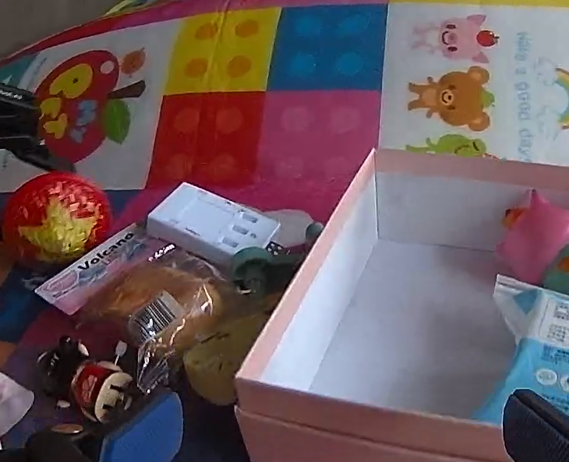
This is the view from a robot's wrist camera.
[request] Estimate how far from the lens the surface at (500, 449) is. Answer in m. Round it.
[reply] 0.18 meters.
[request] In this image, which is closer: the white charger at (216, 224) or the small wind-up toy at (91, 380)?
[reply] The small wind-up toy.
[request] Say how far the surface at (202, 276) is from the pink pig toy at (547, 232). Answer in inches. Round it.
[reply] 8 inches.
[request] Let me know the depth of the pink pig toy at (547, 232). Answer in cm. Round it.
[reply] 30 centimeters.
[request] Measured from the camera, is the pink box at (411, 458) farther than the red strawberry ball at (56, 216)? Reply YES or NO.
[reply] NO.
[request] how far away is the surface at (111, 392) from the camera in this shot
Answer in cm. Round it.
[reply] 27 centimeters.
